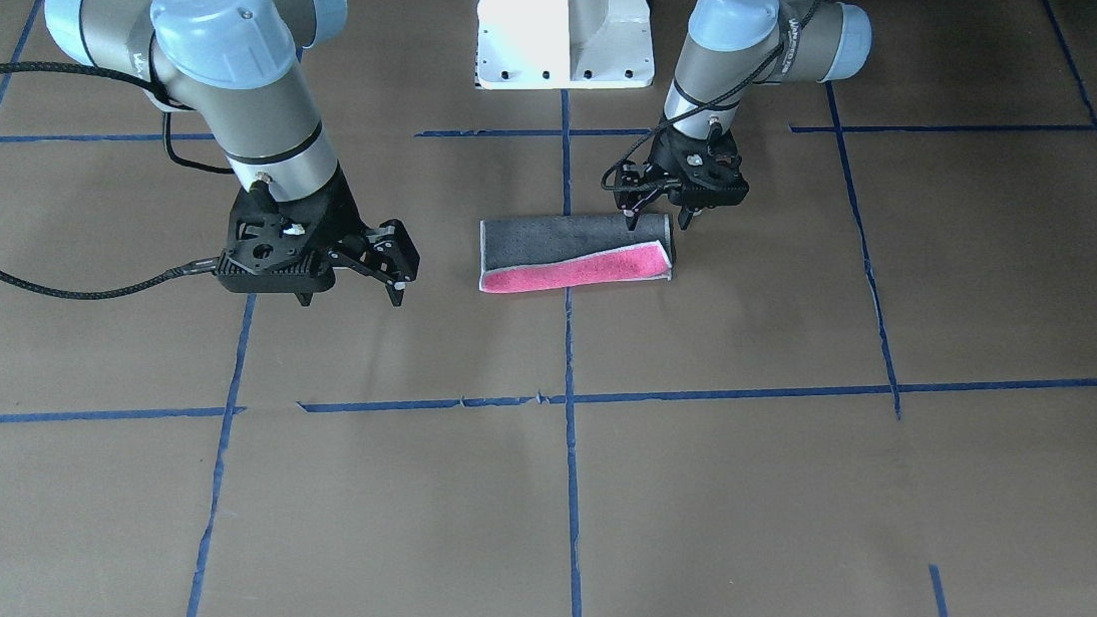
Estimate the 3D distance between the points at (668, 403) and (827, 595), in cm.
27.2
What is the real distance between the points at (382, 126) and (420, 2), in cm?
24.4
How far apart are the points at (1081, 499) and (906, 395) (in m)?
0.224
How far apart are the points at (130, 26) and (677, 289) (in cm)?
61.4
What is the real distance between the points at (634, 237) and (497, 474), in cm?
34.9
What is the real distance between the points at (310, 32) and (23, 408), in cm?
58.5
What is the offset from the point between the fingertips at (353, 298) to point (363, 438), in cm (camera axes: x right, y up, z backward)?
-2.7, -16.1, -10.1
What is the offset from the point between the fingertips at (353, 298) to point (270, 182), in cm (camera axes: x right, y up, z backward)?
0.9, 8.2, 18.8
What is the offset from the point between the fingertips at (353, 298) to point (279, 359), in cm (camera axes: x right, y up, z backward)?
-14.1, -7.1, -13.4
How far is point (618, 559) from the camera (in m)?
0.759
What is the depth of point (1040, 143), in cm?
102.3
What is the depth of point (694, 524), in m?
0.782
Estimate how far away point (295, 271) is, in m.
0.522
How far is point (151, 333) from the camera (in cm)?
84.5
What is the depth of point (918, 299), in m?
0.915
